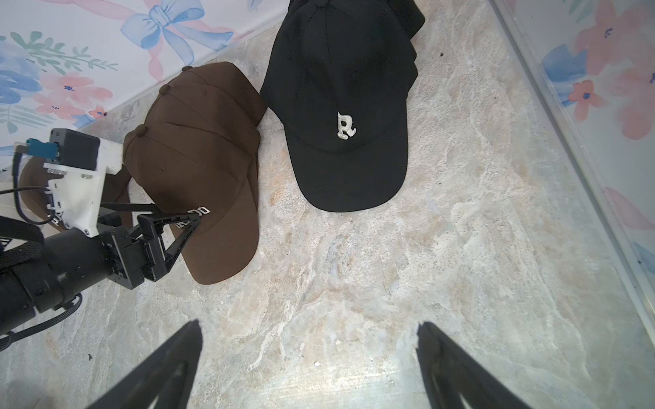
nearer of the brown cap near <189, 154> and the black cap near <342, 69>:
the black cap
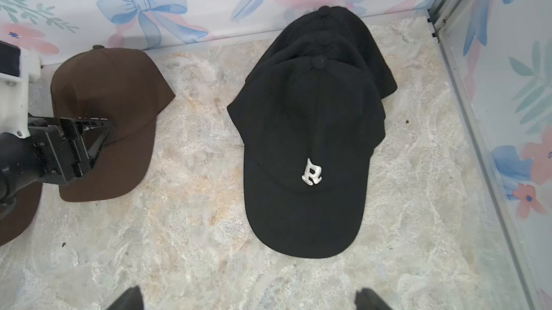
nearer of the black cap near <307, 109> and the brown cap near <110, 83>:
the black cap
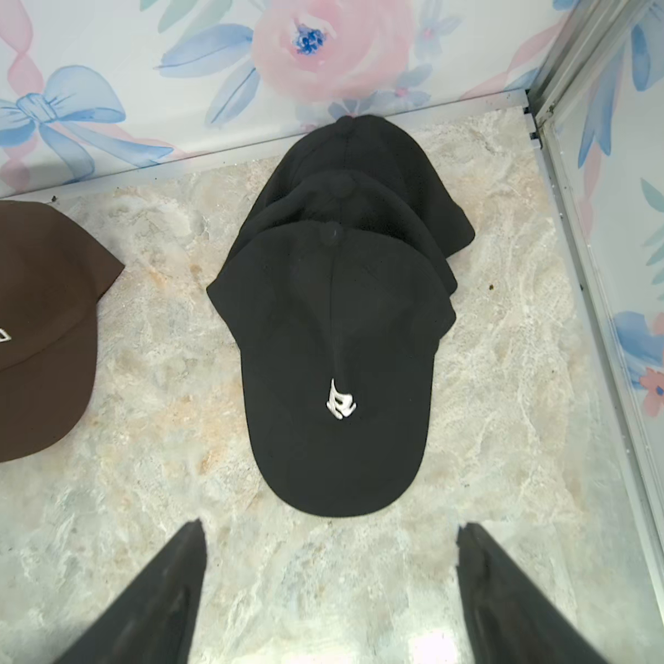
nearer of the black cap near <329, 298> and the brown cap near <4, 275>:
the black cap
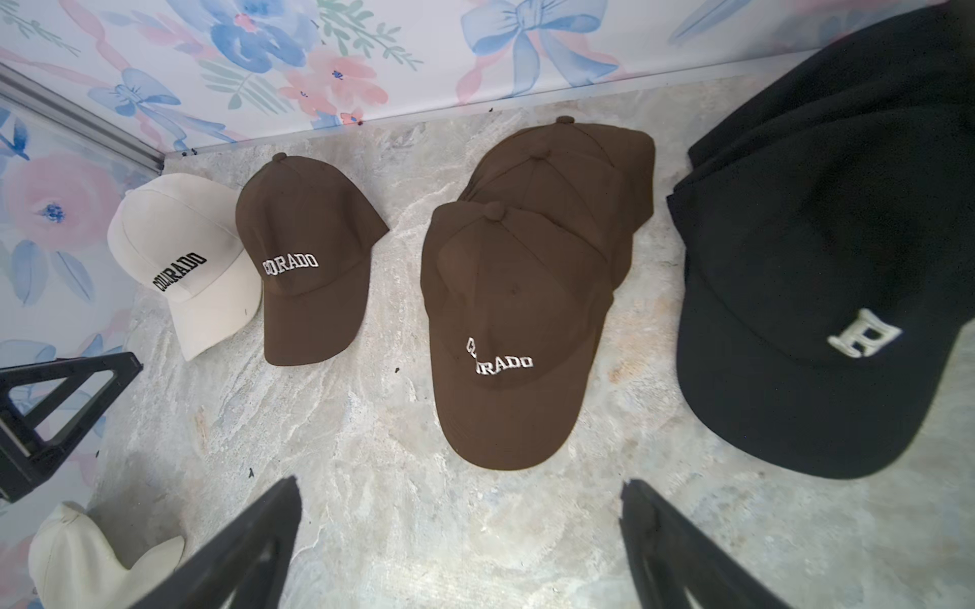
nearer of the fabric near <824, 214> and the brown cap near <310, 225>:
the fabric
